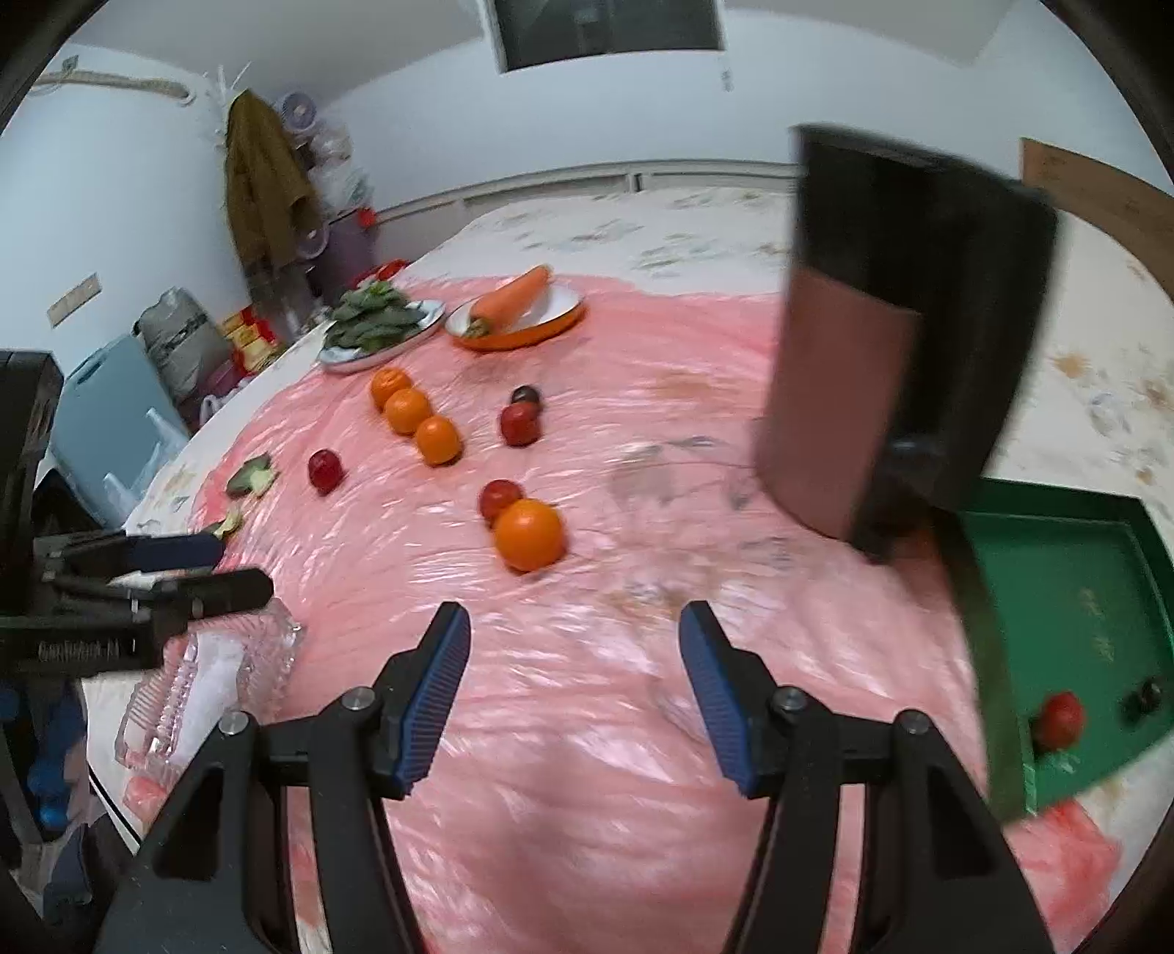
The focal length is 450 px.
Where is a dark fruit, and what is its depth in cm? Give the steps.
Pixel: (499, 494)
Edge pixels: (481, 513), (514, 483)
Size in the image = sqrt((514 - 481)^2 + (513 - 483)^2) = 45 px
Actual size: about 2.8 cm
Distance from the camera = focal length * actual size / size in the image = 450 * 2.8 / 45 = 28.0 cm
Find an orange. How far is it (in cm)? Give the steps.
Pixel: (527, 534)
Edge pixels: (513, 503), (545, 566)
Size in the image = sqrt((545 - 513)^2 + (566 - 503)^2) = 71 px
Actual size: about 3.9 cm
Distance from the camera = focal length * actual size / size in the image = 450 * 3.9 / 71 = 24.7 cm
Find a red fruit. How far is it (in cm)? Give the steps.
Pixel: (519, 425)
Edge pixels: (517, 401), (521, 446)
Size in the image = sqrt((521 - 517)^2 + (446 - 401)^2) = 45 px
Actual size: about 3.4 cm
Distance from the camera = focal length * actual size / size in the image = 450 * 3.4 / 45 = 34.0 cm
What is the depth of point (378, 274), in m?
1.749
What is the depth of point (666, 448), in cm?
31.5
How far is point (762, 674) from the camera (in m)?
0.084
